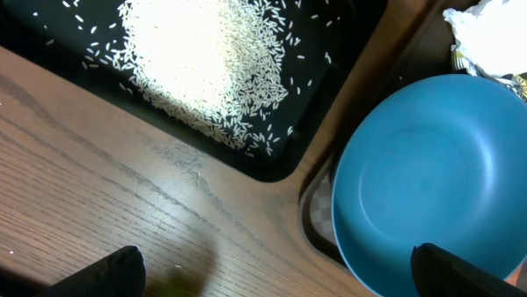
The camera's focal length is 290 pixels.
To center the black tray located at 20,33 on the tool axis, the gripper moves 20 centimeters to the left and 6 centimeters up.
For the fingertips to be even with the black tray located at 20,33, the arm must advance 17 centimeters.
